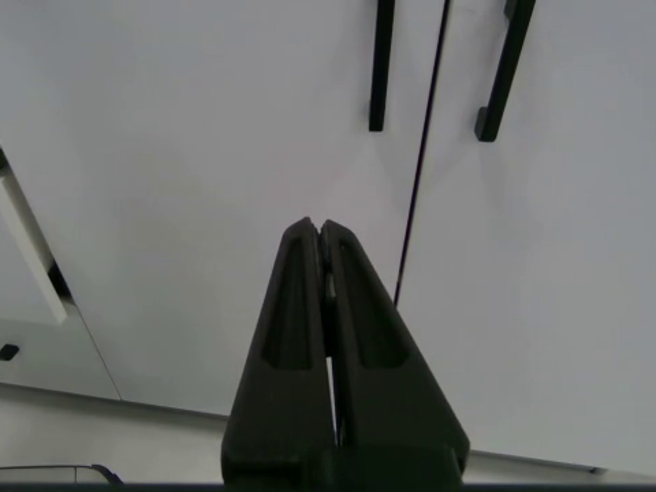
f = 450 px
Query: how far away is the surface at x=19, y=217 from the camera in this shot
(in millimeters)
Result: About 451 mm.
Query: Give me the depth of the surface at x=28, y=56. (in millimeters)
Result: I'd estimate 336 mm.
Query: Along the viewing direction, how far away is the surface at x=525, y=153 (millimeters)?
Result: Maybe 364 mm.
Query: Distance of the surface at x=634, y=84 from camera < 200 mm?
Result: no
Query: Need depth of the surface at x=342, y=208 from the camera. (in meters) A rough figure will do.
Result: Roughly 0.41 m from the viewpoint.
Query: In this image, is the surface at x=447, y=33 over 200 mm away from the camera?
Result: yes
